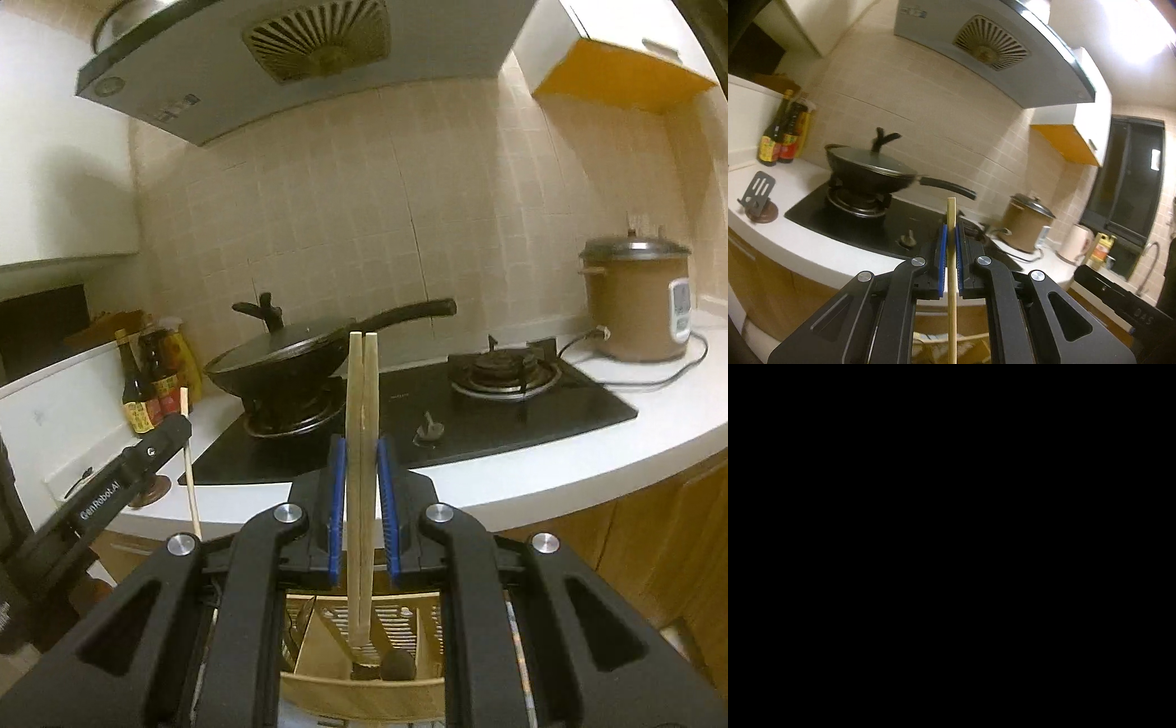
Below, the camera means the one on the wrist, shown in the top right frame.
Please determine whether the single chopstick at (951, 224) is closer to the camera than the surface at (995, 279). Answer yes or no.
no
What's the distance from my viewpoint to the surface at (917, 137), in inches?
30.6 inches
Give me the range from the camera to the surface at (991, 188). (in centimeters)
98.3 centimeters
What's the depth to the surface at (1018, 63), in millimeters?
588 millimeters
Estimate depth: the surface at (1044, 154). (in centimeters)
107.5 centimeters
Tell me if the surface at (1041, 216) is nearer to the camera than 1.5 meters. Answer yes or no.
yes
